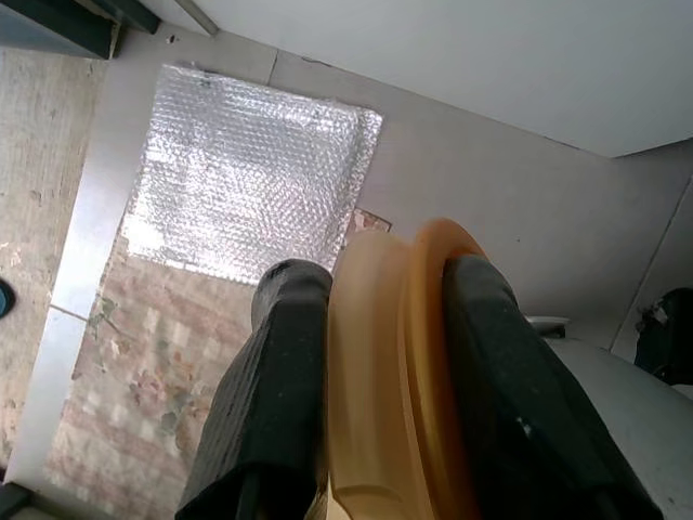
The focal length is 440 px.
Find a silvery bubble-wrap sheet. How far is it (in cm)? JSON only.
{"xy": [253, 173], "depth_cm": 63.1}
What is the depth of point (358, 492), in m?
0.06
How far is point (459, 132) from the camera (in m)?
0.60
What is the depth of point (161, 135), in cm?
64.2
